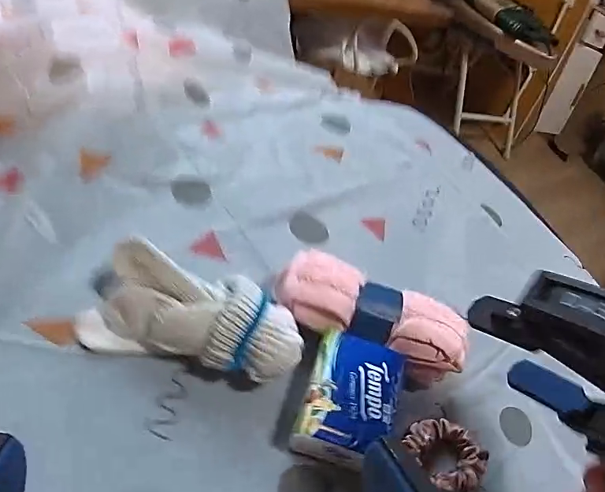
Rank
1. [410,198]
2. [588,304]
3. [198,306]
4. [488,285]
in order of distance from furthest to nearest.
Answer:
[410,198]
[488,285]
[198,306]
[588,304]

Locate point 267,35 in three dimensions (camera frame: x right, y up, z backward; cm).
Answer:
(-3.9, 32.1, -68.8)

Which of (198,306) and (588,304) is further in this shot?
(198,306)

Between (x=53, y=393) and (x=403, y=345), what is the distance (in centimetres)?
20.8

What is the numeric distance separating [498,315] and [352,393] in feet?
0.29

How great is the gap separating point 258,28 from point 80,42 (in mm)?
348

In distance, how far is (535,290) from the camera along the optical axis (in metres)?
0.18

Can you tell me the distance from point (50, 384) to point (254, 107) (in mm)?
344

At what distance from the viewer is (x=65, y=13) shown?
429 mm

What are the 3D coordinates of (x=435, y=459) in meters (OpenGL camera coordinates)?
(0.087, -0.126, -0.271)

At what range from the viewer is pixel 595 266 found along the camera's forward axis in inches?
59.86

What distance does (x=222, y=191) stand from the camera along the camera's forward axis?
0.38 meters

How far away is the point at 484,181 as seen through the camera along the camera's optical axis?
51.8 centimetres

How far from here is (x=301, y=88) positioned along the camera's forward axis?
55.6 cm

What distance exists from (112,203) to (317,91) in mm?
328

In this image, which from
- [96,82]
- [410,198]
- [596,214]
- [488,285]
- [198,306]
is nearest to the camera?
[198,306]

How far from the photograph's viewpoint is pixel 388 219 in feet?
1.37

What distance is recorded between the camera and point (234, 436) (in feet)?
0.81

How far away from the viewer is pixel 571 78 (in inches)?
69.65

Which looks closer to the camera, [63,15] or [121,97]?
[121,97]

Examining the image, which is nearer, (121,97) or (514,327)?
(514,327)

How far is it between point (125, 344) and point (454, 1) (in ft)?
5.09

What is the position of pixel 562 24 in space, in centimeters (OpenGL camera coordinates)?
(107.6, 88.4, -157.8)
